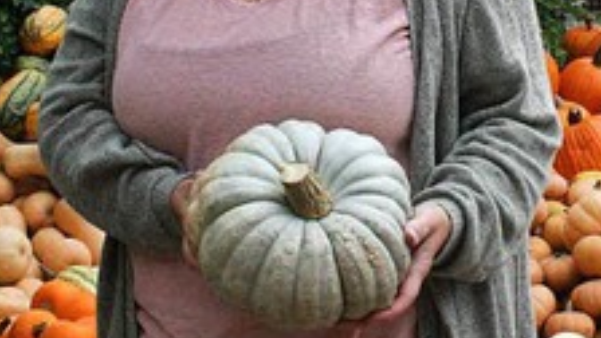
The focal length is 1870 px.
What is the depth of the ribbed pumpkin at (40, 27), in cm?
673.4
